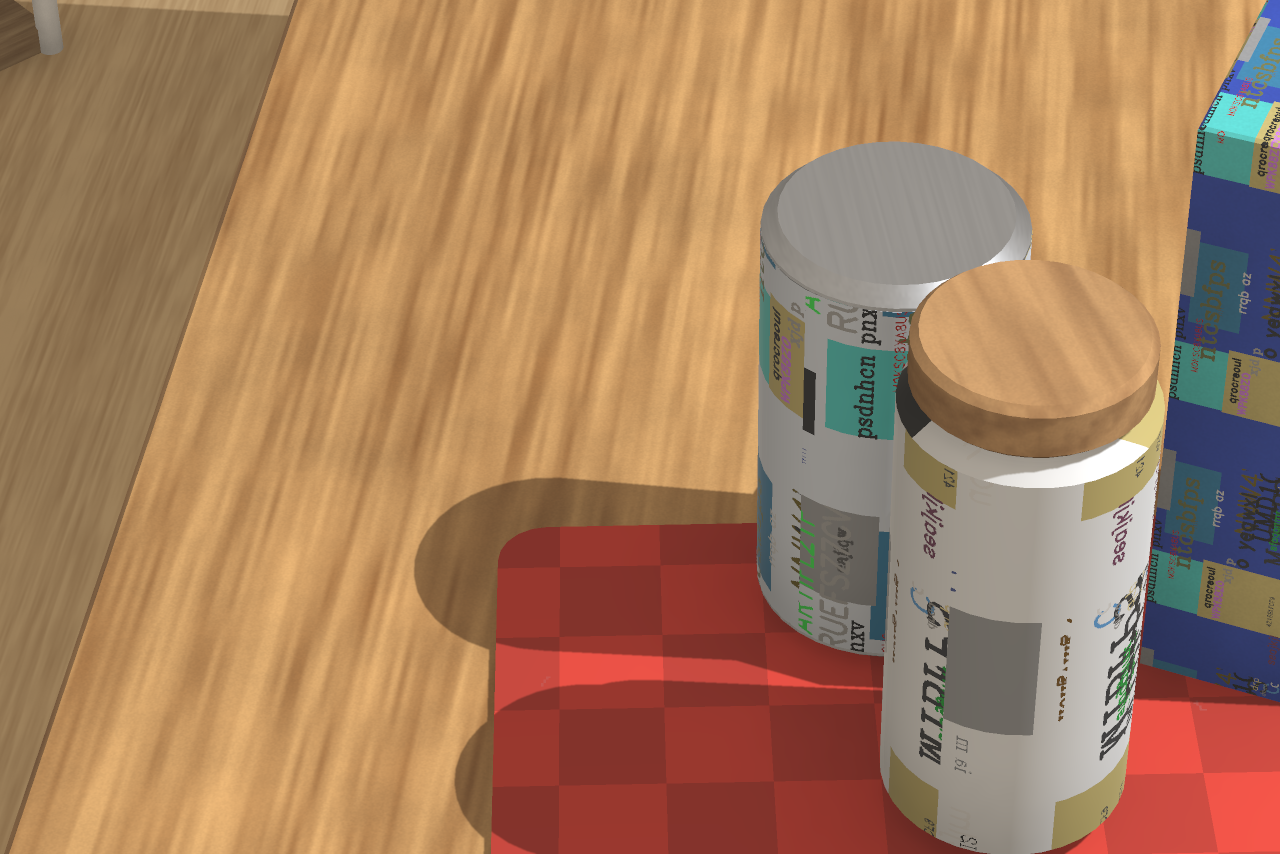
Point (502,602) sits 93.6 centimetres from the camera.
The distance separating the jar at (1018,554) and point (698,424) is roughly 21.4 centimetres.
The distance of point (1168,369) from point (502,602) is about 21.0 centimetres.
From where the picture was taken, the jar at (1018,554) is about 79.3 centimetres away.
